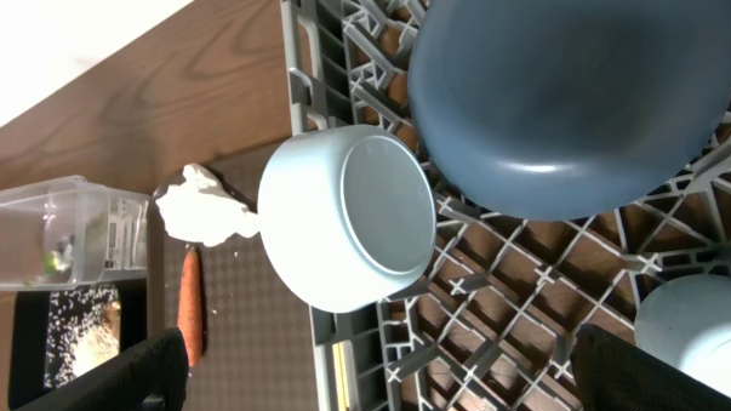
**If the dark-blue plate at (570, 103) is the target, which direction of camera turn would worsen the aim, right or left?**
Left

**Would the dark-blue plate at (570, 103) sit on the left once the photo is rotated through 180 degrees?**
Yes

